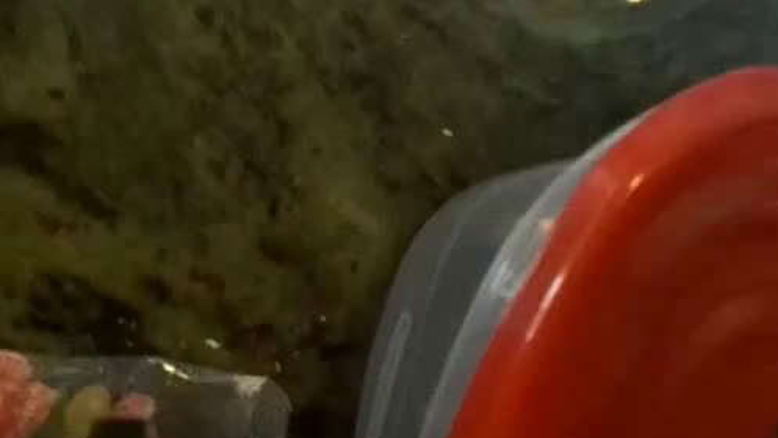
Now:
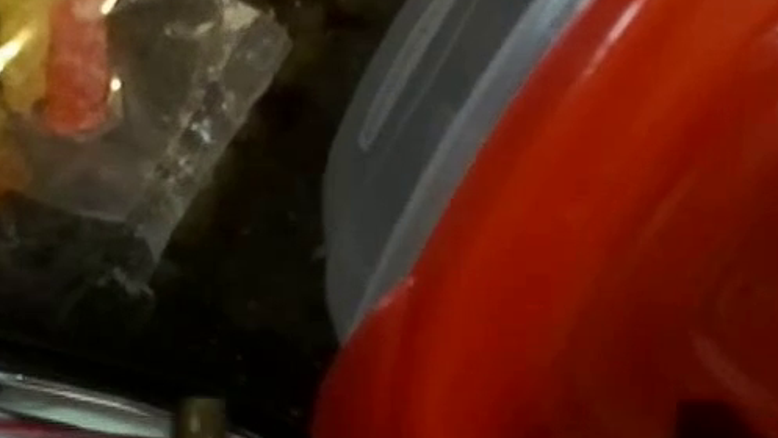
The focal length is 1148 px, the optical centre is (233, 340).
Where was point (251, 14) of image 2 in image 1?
[258, 382]
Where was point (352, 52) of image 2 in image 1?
[350, 370]
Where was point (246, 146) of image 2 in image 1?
out of view
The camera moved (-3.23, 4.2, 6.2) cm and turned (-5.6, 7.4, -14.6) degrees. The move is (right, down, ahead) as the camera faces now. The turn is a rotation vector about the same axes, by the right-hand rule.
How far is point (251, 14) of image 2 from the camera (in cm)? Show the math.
Match in image 1: (258, 382)
Lens distortion: small
Without the rotation = (258, 382) rotated by (5.6, -7.4, 14.6) degrees = (114, 257)
Parallax in y = 257 - 14 = 243 px
Pixels from centre = 257 - 340 = -83 px
Depth = (focal length × move down - pixels from centre × move ahead) / parallax = (1148 × 4.2 - (-83) × 6.2) / 243 = (4821.6 - (-514.6)) / 243 = 5336.2 / 243 = 22.0 cm
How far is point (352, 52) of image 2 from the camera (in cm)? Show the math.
Match in image 1: (350, 370)
Lens distortion: small
Without the rotation = (350, 370) rotated by (5.6, -7.4, 14.6) degrees = (206, 269)
Parallax in y = 269 - 52 = 217 px
Pixels from centre = 269 - 340 = -71 px
Depth = (focal length × move down - pixels from centre × move ahead) / parallax = (1148 × 4.2 - (-71) × 6.2) / 217 = (4821.6 - (-440.2)) / 217 = 5261.8 / 217 = 24.2 cm
